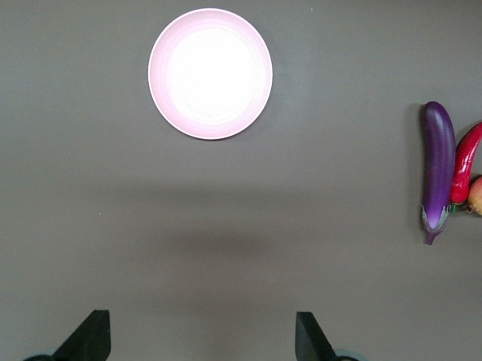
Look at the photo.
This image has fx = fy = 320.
(1) How far is the pink plate at (209, 61) from the end effector fingertips?
(A) 29.9 inches
(B) 17.6 inches
(C) 86.9 inches
(D) 51.0 inches
Solution: B
